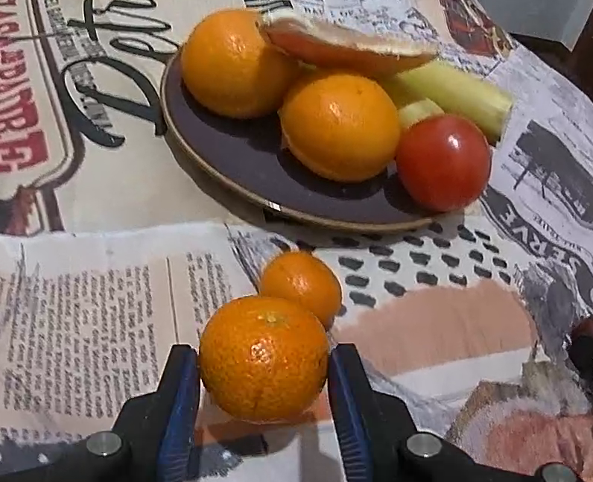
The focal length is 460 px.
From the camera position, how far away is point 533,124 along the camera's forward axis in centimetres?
33.7

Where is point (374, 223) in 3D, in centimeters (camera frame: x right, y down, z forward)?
(3.6, -0.8, 21.2)

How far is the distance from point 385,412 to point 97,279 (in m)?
0.14

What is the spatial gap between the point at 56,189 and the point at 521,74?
405 millimetres

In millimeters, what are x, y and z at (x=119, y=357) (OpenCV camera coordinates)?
(-68, 46, 165)

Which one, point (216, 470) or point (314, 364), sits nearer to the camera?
point (314, 364)

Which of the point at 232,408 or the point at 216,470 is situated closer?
the point at 232,408

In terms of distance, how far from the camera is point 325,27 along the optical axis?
0.20m

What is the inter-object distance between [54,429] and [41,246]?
0.09 metres

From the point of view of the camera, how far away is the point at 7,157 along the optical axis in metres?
0.20

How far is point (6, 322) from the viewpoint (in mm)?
160

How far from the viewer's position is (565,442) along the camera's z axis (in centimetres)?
17.9

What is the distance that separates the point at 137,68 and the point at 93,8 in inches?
5.20

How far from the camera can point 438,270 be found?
0.22 metres

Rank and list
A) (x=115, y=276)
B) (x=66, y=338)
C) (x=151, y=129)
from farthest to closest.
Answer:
(x=151, y=129) > (x=115, y=276) > (x=66, y=338)

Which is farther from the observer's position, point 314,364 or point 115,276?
point 115,276

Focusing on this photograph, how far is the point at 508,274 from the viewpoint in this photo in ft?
0.78

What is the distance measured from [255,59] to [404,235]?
0.12m

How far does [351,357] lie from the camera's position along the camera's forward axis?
108 mm

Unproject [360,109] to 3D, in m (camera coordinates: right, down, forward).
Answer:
(0.031, -0.063, 0.213)

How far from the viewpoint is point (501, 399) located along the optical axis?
185mm

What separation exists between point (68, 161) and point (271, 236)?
11.2cm

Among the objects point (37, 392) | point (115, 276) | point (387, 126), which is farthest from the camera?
point (387, 126)
